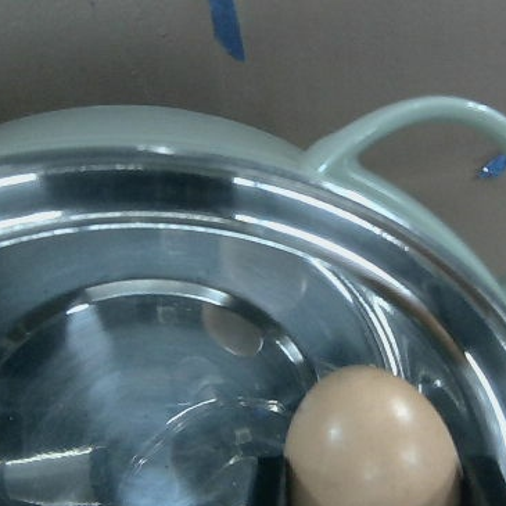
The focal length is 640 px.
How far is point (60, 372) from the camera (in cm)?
25.7
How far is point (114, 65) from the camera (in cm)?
23.8
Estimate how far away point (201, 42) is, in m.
0.24
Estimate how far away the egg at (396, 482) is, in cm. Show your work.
Actual size ≈ 4.0 cm
Edge pixels: (289, 482), (459, 482)
Size in the image = 459 − 289 = 170 px
Depth = focal length × actual size ÷ size in the image = 640 × 4.0 ÷ 170 = 15.1 cm
